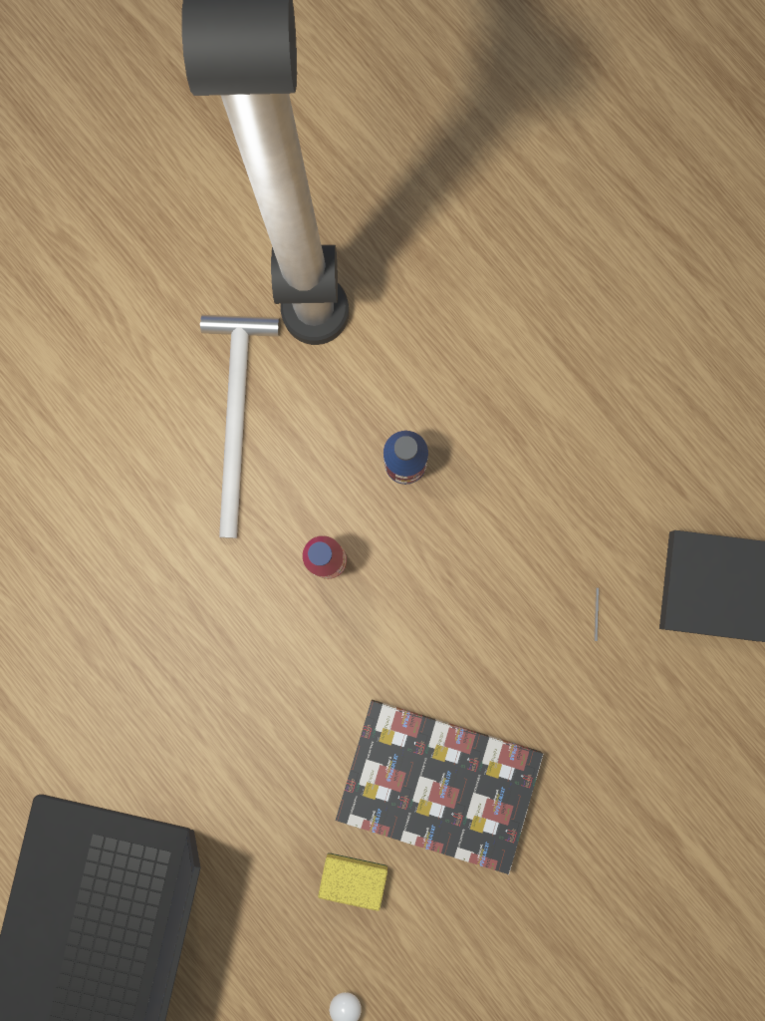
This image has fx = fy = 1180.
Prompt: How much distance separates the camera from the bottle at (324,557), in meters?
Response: About 1.50m

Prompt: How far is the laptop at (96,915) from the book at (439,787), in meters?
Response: About 0.50m

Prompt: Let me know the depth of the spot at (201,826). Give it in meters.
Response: About 1.64m

